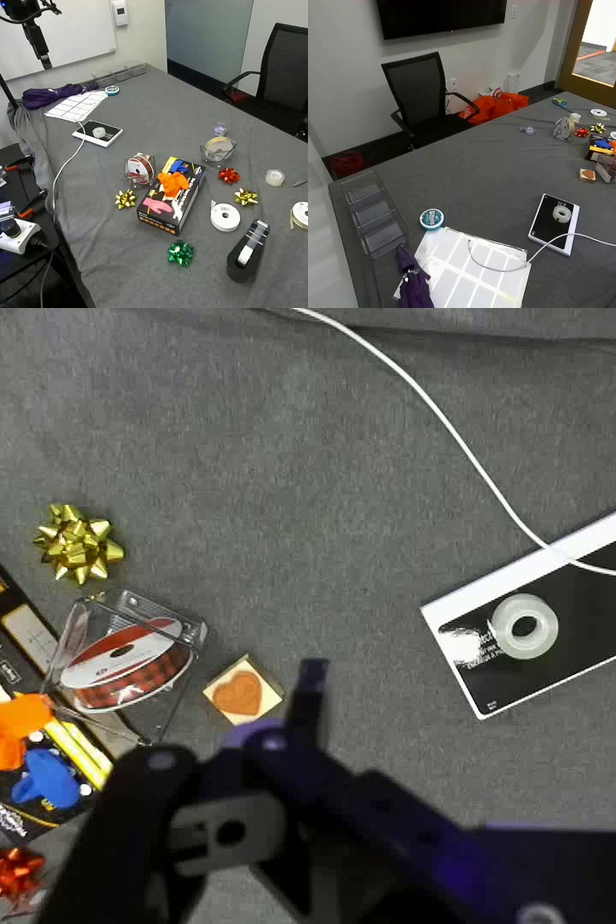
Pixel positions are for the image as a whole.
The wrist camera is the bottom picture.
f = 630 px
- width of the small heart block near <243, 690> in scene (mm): 53
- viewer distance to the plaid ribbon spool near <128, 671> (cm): 46.8
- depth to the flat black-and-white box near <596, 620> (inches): 21.6
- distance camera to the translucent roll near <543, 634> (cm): 53.8
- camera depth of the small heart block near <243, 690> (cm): 55.5
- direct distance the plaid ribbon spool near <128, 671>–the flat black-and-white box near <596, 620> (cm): 38.5
